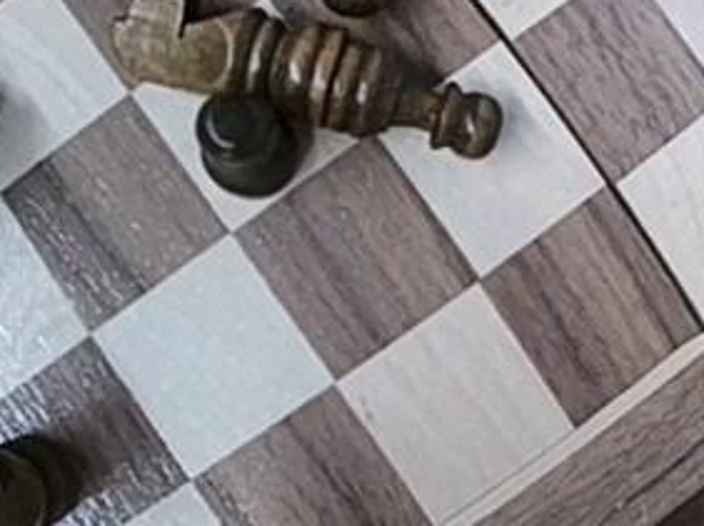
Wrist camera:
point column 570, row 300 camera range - 14.2 centimeters
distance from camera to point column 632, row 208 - 14.3 centimeters
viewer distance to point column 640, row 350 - 14.2 centimeters
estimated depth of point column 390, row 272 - 14.2 centimeters
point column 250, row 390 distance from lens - 14.0 centimeters
